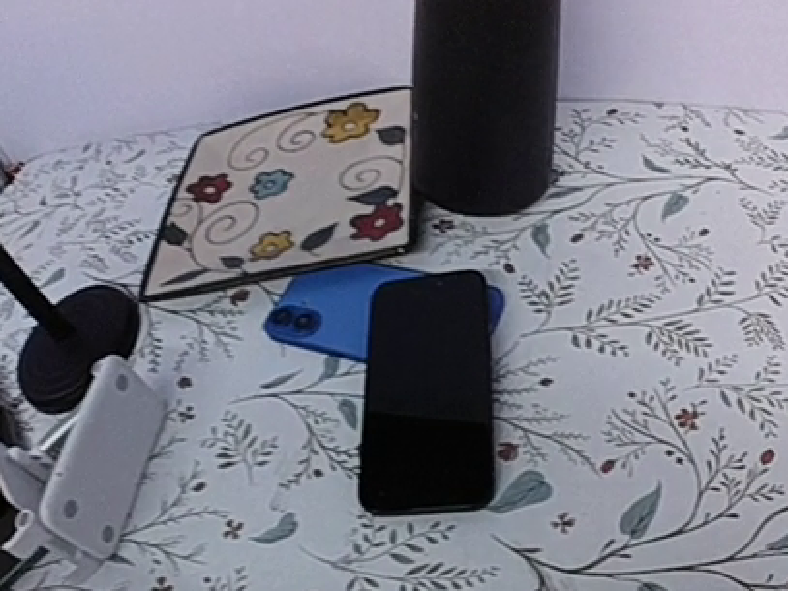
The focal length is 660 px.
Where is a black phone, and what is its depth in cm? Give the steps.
Pixel: (424, 452)
Edge pixels: (365, 395), (491, 391)
Span in pixels = √((491 - 365)² + (395 - 391)²) = 126 px
True span ≈ 7.0 cm
Depth = focal length · true span / span in pixels = 660 · 7.0 / 126 = 36.7 cm
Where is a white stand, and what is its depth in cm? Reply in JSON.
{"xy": [72, 500], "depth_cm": 31.4}
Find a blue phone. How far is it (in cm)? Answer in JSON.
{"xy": [322, 316], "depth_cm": 41.0}
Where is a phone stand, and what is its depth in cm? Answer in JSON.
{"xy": [90, 326], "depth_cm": 43.7}
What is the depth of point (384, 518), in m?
0.334
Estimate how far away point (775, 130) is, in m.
0.449
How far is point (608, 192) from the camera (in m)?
0.436
